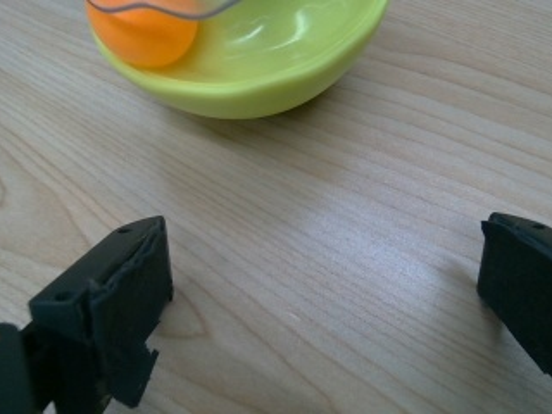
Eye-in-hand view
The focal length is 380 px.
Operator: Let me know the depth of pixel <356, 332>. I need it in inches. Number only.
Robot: 3.7
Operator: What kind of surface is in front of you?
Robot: A light wood-grain surface
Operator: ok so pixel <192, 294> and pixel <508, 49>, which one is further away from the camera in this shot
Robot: pixel <508, 49>
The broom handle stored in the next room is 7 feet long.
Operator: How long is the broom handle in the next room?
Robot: 7 feet
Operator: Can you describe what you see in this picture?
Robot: A green bowl with a rounded orange object in it sits on a light wood-grain surface, with the two black fingers of my gripper open in front of it.
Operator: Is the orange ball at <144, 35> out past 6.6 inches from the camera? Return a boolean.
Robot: False
